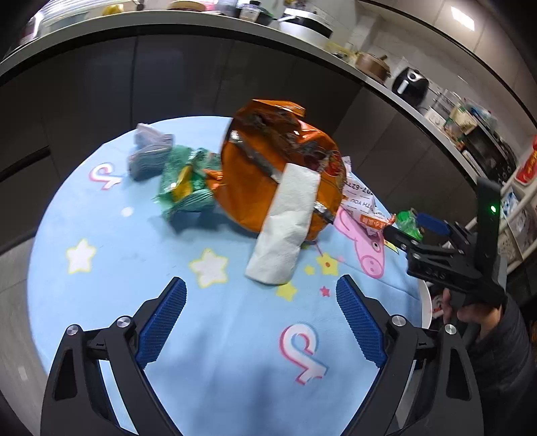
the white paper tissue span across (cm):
4
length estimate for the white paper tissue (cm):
12
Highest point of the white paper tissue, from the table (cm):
8
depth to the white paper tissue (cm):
19
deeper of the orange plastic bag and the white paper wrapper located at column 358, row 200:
white paper wrapper
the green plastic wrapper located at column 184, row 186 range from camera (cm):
19
